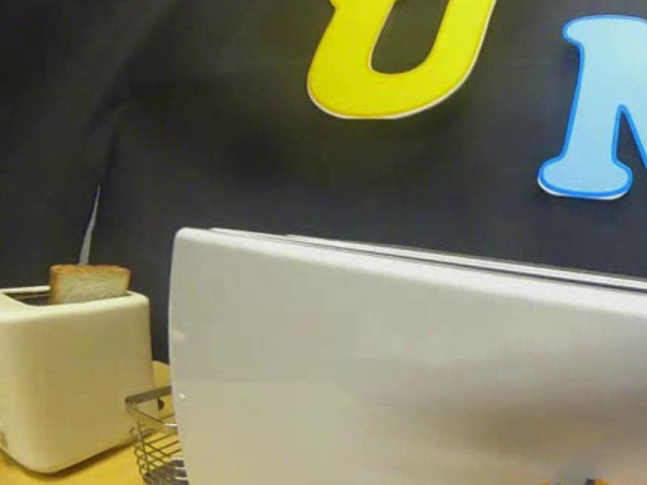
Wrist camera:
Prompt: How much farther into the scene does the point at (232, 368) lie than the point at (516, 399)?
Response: roughly 3.1 inches

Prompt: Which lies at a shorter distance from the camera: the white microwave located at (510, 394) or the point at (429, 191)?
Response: the white microwave located at (510, 394)

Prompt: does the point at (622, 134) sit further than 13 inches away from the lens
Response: yes

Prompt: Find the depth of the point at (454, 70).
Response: roughly 23.3 inches

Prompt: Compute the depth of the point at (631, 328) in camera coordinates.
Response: roughly 4.5 inches

